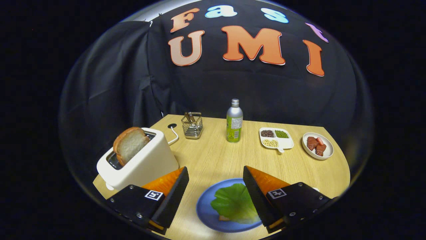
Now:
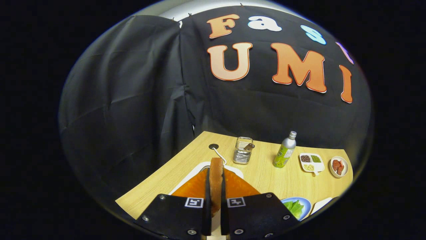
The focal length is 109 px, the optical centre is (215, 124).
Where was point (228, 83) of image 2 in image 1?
[186, 67]
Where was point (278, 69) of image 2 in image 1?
[228, 48]
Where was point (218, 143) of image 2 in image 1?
[176, 123]
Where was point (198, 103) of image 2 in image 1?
[164, 90]
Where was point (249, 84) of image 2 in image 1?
[204, 66]
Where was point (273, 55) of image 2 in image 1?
[224, 37]
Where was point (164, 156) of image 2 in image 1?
hidden
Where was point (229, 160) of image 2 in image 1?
[182, 136]
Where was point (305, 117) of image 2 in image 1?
[265, 92]
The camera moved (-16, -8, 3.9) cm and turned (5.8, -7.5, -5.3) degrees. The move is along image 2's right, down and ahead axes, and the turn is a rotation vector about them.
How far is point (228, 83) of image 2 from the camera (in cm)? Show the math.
Same point in image 1: (186, 67)
Lens distortion: too large to triangulate
Estimated depth ≈ 65.8 cm
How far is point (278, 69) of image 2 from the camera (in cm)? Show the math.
Same point in image 1: (228, 48)
Lens distortion: too large to triangulate
Estimated depth ≈ 45.1 cm
